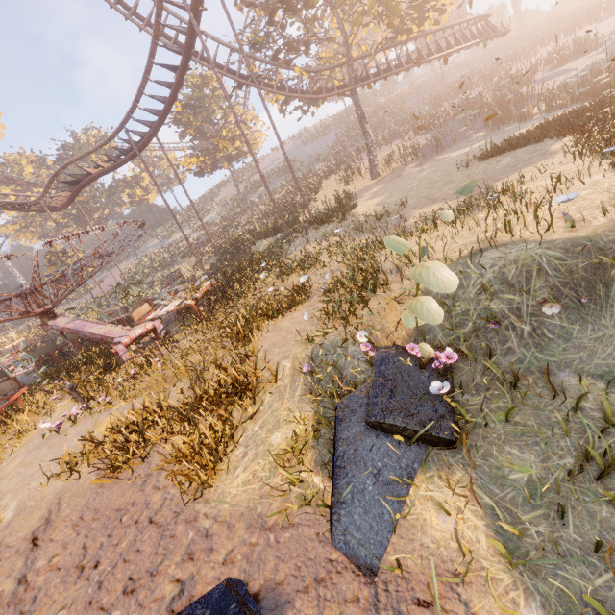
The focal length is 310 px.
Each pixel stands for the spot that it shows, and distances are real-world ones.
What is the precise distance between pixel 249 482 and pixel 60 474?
3.64 metres

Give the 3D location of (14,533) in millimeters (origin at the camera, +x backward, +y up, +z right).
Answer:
(-4133, -3041, -3933)

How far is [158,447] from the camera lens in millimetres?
4992

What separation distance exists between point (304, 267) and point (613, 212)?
7.19 m

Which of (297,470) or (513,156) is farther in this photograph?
(513,156)

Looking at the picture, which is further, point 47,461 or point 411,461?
point 47,461

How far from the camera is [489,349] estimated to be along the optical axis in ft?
12.1

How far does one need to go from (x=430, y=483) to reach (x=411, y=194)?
12.7m

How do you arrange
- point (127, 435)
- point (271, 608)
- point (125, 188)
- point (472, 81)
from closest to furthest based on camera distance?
point (271, 608) < point (127, 435) < point (472, 81) < point (125, 188)

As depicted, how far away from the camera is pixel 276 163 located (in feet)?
198

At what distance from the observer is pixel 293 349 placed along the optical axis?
18.3ft

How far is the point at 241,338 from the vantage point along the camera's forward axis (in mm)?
6637

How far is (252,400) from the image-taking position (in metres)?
5.14

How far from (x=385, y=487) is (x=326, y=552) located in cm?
73

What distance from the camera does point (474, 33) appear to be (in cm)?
2450

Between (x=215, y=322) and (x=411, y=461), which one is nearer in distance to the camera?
(x=411, y=461)

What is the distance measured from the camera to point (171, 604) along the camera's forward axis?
2754 mm

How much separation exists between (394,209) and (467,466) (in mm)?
11245

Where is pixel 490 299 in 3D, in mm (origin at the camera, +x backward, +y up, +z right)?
(-3865, 103, 2301)

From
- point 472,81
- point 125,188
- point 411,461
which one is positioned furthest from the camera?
point 125,188

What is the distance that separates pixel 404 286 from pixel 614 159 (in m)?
4.03

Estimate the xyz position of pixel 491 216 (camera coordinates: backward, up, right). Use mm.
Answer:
(-5938, 1753, 3553)

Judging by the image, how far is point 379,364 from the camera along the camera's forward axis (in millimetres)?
3656
